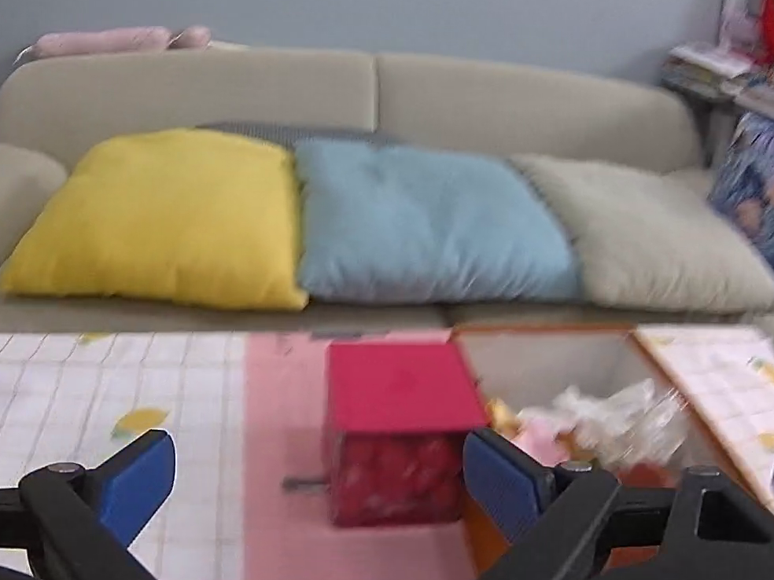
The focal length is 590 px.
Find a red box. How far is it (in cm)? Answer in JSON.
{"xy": [404, 404], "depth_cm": 45.2}
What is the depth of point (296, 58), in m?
1.353
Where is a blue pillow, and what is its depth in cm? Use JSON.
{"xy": [396, 223], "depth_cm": 80.6}
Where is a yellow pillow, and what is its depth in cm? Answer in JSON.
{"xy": [182, 215], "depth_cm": 78.5}
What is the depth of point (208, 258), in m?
0.749
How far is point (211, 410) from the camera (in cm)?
60.8
